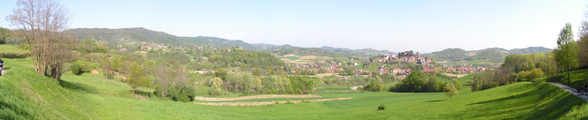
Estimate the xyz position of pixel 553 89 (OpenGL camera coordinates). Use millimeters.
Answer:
(23627, -2692, -25625)

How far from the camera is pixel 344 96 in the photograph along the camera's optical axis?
245ft

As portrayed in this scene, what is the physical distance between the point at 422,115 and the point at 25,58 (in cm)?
7123

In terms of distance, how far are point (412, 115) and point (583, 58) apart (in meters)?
42.9

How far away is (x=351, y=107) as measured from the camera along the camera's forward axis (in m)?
49.3

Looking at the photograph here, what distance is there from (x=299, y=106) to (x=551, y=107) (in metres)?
34.5

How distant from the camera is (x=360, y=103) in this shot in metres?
54.7

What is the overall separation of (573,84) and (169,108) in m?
47.7

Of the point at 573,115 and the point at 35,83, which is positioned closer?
the point at 573,115

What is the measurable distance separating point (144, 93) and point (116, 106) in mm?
29050

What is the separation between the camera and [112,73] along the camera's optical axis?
69.1 m

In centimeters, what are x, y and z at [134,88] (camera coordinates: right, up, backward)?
(-2592, -456, -4572)

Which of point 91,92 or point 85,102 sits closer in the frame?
point 85,102

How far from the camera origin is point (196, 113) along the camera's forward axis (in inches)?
1222

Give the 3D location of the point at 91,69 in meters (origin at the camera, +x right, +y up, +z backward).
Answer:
(-46.70, -2.08, -65.00)

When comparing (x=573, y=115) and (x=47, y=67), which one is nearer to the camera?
(x=573, y=115)

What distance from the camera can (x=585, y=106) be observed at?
14.0m

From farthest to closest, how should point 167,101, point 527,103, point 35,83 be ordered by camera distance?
point 167,101 → point 527,103 → point 35,83

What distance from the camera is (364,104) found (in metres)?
52.2

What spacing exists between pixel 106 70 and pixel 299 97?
4652 cm

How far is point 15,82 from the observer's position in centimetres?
1347

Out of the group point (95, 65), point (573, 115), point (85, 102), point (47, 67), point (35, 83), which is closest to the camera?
point (573, 115)

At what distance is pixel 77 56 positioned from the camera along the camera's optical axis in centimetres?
7150
